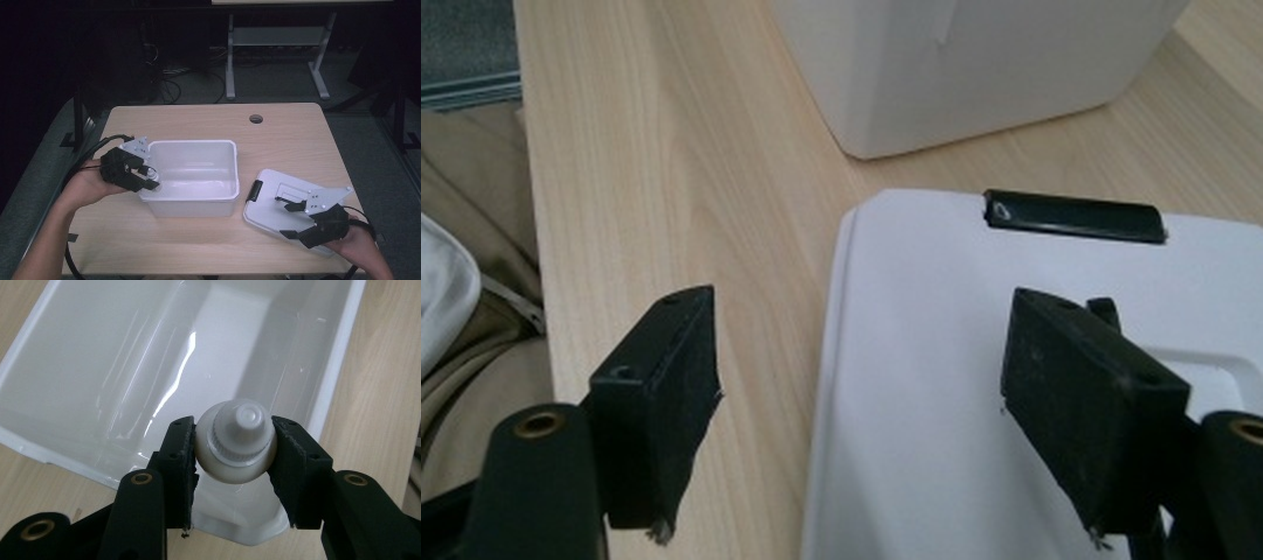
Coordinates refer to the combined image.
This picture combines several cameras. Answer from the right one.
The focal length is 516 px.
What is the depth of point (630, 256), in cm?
21.9
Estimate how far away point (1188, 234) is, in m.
0.20
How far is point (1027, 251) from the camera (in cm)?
19.1
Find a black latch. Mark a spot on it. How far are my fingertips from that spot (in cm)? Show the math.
Where the fingertips would meet: pixel (851, 313), depth ≈ 11.2 cm
Black latch: pixel (1072, 215), depth ≈ 19.7 cm
Ahead = object depth - fingertip depth = 19.7 - 11.2 = 8.5 cm
Right of the fingertips ≈ 9.2 cm
Down from the fingertips ≈ -3.2 cm
Total distance = √(ahead² + right² + down²) = √(8.5² + 9.2² + (-3.2)²) = 12.9 cm
